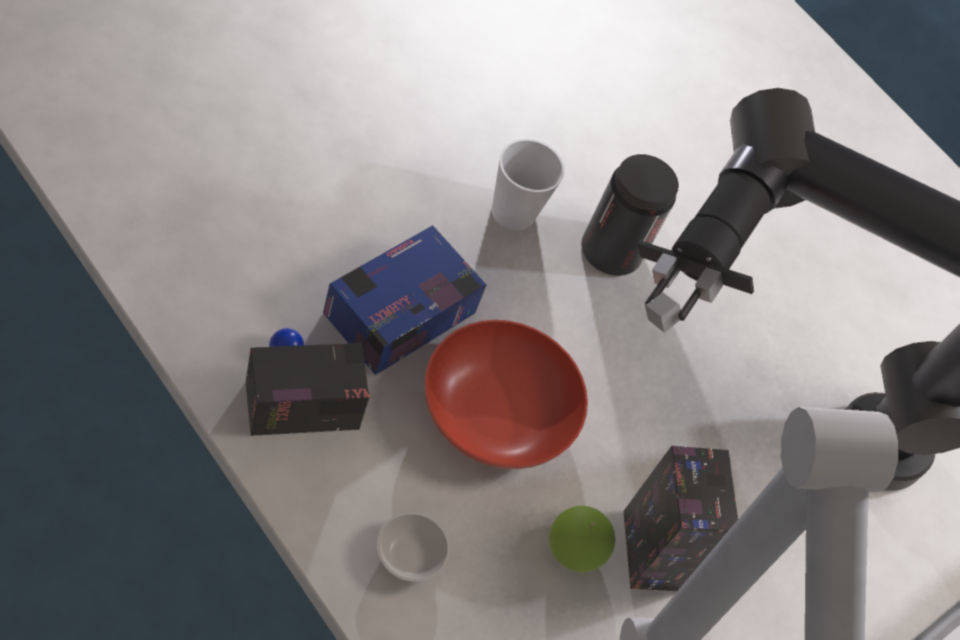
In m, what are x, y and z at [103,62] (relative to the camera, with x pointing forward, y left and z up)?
(1.727, 0.475, 0.325)

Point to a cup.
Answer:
(529,173)

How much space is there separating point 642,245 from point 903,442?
1.269 ft

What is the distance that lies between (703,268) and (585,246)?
0.303 meters

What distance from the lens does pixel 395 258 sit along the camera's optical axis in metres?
1.586

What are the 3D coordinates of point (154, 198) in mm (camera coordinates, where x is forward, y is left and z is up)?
(1636, 389, 145)

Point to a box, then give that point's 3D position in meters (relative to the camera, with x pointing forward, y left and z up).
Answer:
(678,516), at (1.373, -0.199, -0.197)

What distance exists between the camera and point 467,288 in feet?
5.201

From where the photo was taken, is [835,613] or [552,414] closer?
[835,613]

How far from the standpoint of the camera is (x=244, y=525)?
2.416m

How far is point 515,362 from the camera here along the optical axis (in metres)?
1.609

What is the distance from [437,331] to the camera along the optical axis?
1603 mm

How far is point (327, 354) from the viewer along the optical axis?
1484 millimetres

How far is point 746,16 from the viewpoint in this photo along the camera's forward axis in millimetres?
2033

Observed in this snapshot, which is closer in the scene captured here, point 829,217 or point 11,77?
point 11,77

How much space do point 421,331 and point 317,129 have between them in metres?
0.343

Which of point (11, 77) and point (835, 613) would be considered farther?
point (11, 77)

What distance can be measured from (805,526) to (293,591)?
1465 millimetres

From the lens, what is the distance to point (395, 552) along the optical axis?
4.788 ft
